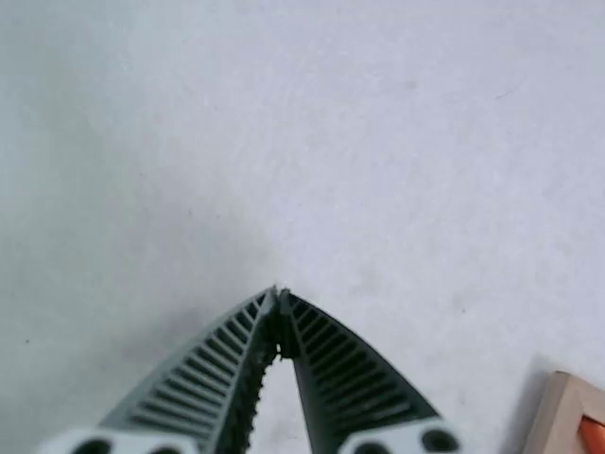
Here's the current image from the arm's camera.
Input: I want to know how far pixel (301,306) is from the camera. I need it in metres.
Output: 0.113
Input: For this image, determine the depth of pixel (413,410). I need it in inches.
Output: 3.2
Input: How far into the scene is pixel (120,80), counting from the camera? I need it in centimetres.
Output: 15.7
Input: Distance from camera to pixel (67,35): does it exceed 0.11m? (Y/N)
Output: Y
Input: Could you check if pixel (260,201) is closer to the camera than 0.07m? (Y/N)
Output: N
